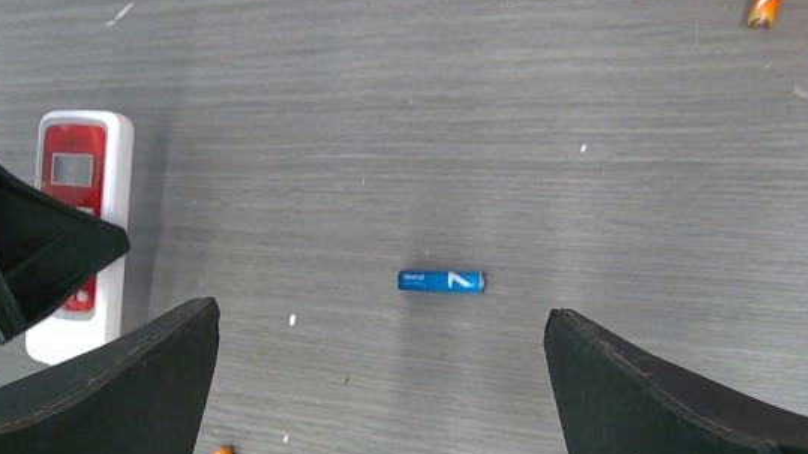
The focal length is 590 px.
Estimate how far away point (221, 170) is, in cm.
34.2
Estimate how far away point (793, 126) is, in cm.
25.6
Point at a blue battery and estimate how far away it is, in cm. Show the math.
Location: (436, 280)
Endpoints: (397, 280), (484, 282)
Size in the image = √((484 − 397)² + (282 − 280)²) = 87 px
Physical size ≈ 4.3 cm
Depth = focal length × physical size / size in the image = 590 × 4.3 / 87 = 29.2 cm
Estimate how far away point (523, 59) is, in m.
0.297
